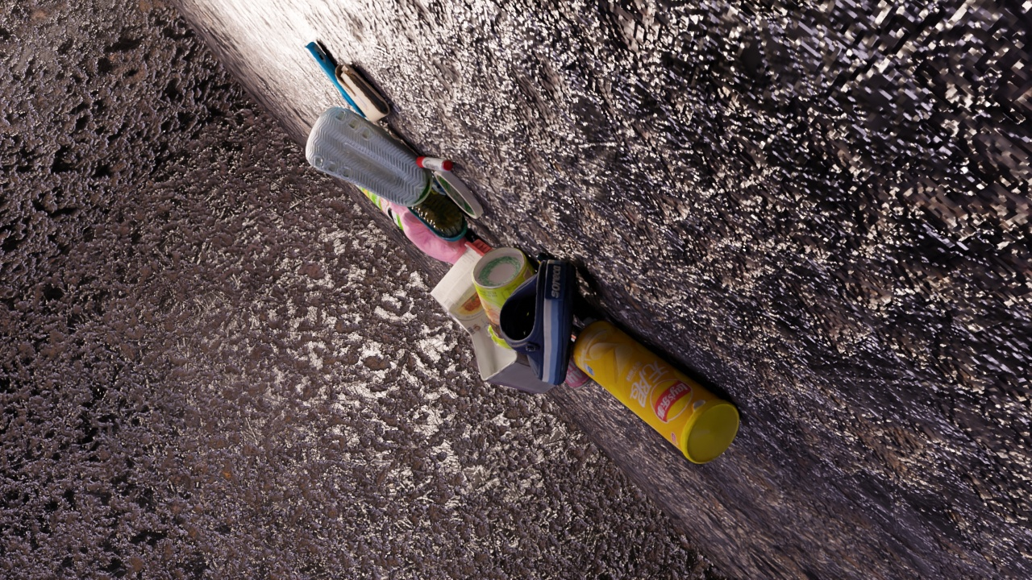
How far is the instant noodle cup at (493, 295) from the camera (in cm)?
105.3
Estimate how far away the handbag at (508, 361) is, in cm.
136.2
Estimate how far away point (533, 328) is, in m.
0.86
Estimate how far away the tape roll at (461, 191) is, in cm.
101.7
